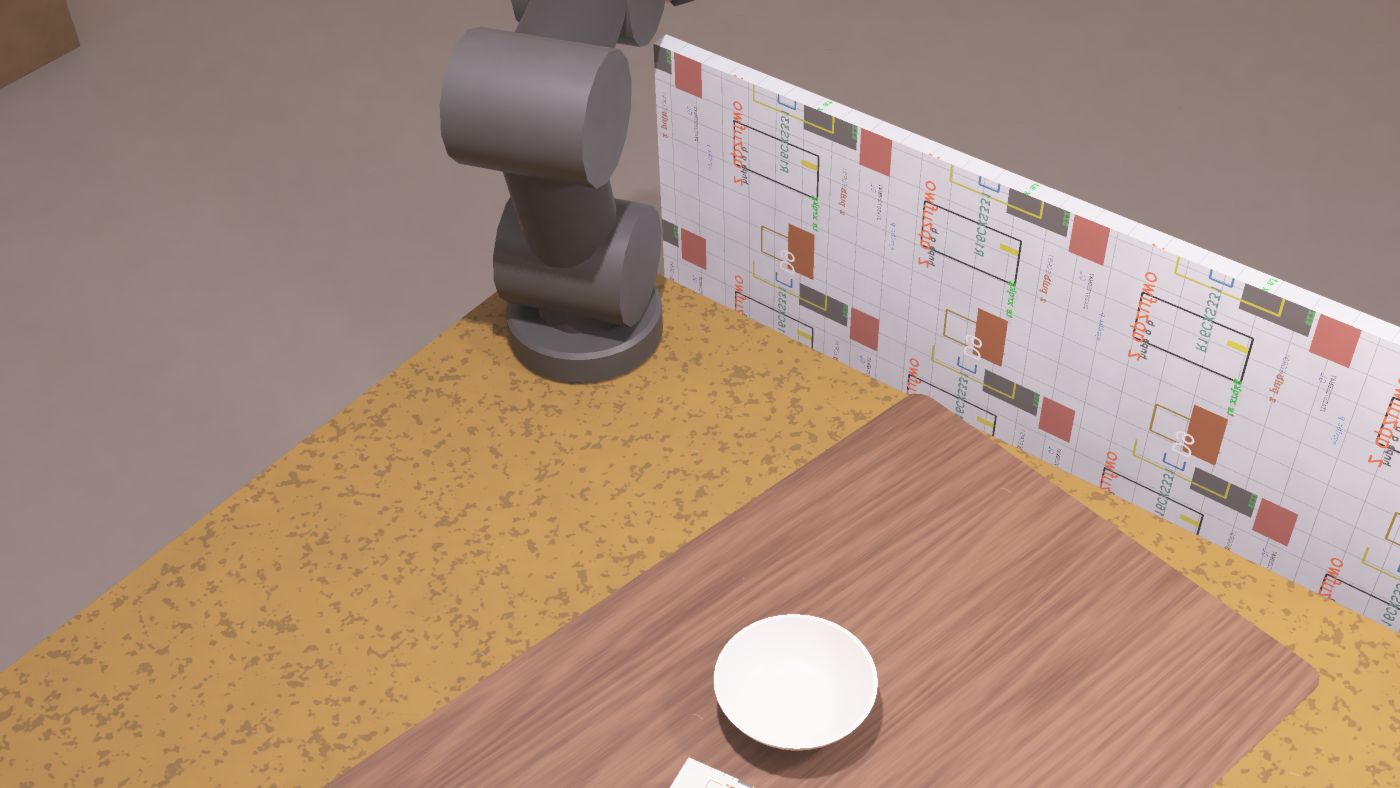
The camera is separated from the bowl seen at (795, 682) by 1.2 m.
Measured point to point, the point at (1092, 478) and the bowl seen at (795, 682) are 0.5 m apart.
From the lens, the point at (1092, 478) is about 1.5 m away.
